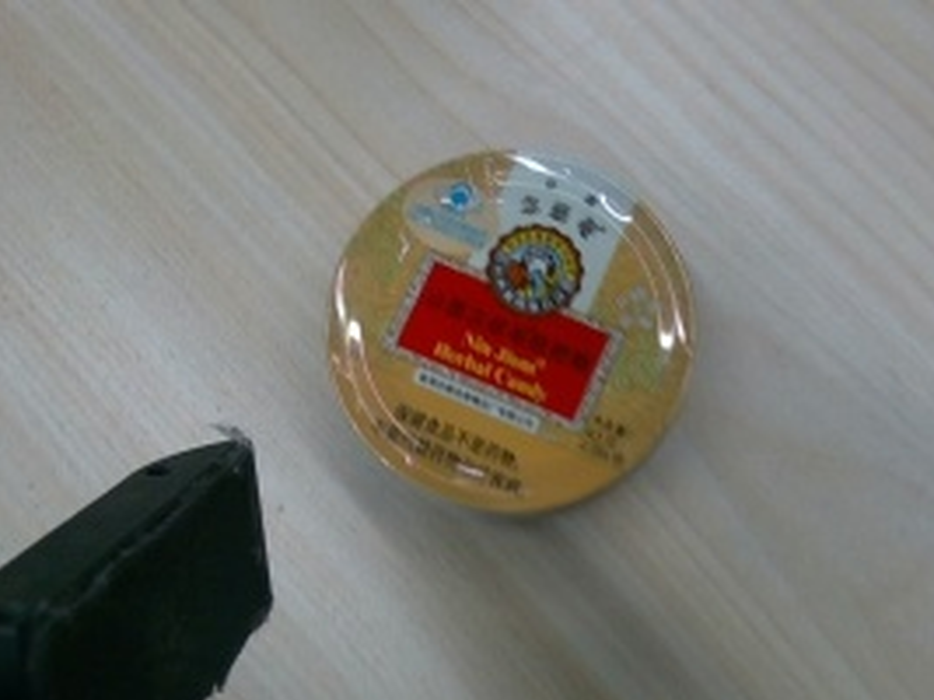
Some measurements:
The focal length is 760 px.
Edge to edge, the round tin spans seven centimetres.
